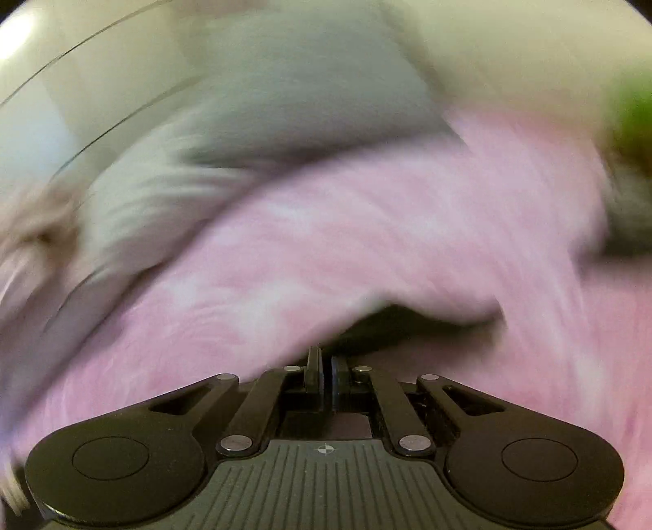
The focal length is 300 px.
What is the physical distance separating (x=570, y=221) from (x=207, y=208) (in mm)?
457

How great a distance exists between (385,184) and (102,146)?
5.829 feet

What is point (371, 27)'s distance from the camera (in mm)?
362

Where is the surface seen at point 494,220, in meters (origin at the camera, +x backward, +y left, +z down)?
(-0.270, -0.174, -0.063)

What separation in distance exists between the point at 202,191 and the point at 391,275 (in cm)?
28.8

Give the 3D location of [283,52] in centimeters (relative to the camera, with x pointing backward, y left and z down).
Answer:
(-36.1, 6.0, -34.8)

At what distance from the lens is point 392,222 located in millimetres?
315

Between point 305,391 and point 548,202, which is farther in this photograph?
point 548,202

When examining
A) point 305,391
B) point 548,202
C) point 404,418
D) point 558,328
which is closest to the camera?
point 404,418

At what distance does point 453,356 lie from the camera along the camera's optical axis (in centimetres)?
19.7

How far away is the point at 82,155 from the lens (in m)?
1.24

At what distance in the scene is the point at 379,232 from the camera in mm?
309

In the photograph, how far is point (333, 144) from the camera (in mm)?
412

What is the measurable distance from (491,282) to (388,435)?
211 mm

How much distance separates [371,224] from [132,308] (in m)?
0.33

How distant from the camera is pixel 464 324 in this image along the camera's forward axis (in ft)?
0.69

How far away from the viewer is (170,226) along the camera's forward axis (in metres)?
0.38

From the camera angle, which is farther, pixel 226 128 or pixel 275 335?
pixel 226 128

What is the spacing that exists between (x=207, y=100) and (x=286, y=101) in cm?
13.8

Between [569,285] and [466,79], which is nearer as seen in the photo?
[569,285]

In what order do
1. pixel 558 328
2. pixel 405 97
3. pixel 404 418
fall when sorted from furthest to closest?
pixel 405 97, pixel 558 328, pixel 404 418

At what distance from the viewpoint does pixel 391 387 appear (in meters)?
0.09

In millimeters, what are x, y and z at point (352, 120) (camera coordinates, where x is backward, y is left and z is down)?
(-379, -41, -225)
